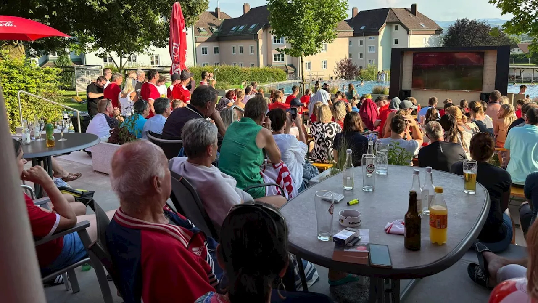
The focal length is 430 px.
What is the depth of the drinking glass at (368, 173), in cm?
308.4
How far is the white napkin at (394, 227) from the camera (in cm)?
236.4
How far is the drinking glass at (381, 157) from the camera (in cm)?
350.4
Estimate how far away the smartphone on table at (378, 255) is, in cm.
206.2
